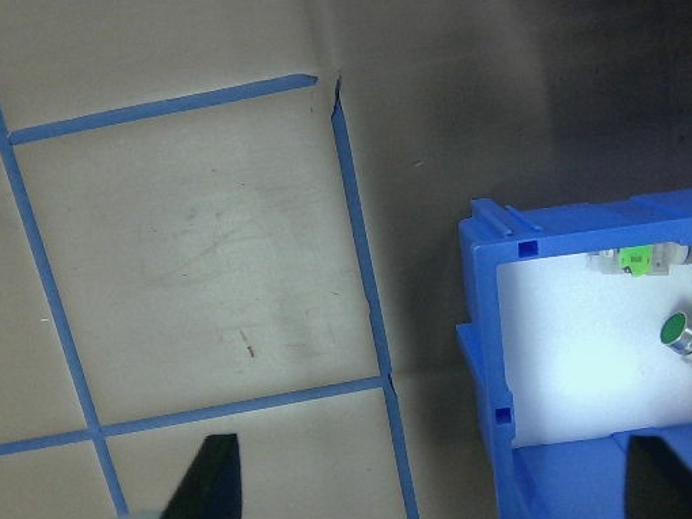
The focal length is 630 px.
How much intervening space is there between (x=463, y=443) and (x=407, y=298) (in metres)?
0.134

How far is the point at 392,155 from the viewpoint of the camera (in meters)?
0.458

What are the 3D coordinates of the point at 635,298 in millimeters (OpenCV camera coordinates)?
(213, 29, 456)

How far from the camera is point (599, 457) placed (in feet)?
1.501

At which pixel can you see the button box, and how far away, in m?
[527,329], 0.468 m

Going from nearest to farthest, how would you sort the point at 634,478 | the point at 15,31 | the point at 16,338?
the point at 634,478 → the point at 15,31 → the point at 16,338

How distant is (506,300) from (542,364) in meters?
0.058

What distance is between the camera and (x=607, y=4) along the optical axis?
1.402ft

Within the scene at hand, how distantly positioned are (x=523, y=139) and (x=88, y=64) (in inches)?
12.40

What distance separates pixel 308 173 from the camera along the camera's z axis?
46.3 cm

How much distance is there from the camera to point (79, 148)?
46.4 centimetres

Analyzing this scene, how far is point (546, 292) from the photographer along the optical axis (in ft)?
1.513

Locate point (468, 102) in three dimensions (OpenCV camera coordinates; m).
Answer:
(0.088, -0.113, 0.447)

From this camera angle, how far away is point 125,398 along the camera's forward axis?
0.513 meters

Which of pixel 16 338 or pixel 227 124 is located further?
pixel 16 338

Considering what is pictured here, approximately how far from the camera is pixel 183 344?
0.500 m

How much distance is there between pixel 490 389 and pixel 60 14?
383 millimetres

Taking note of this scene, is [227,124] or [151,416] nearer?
[227,124]
